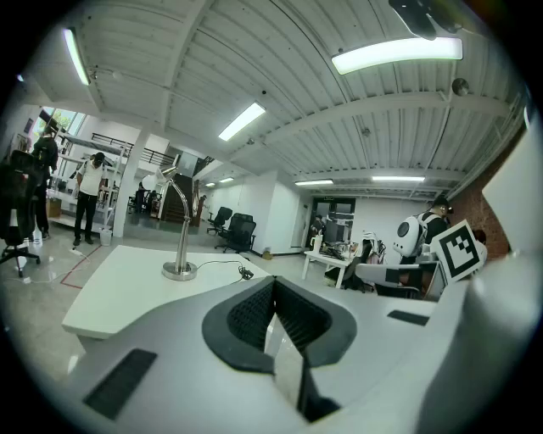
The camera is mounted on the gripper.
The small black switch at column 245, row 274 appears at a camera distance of 0.59 metres.
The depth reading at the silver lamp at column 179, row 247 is 0.45 metres.
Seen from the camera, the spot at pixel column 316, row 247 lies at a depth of 1.76 metres.
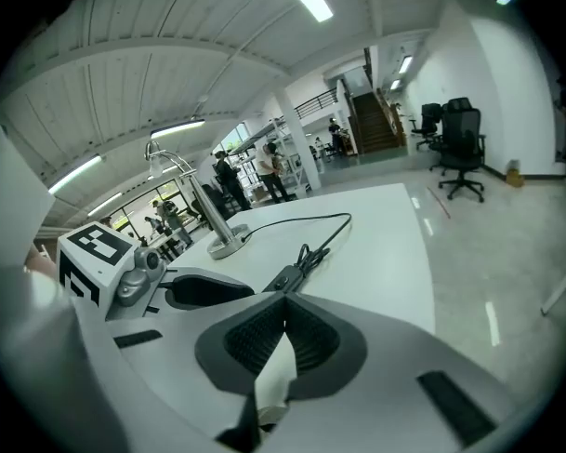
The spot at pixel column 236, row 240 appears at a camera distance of 0.37 metres.
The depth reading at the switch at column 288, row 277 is 0.16 metres.
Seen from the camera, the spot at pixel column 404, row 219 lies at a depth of 0.20 metres.
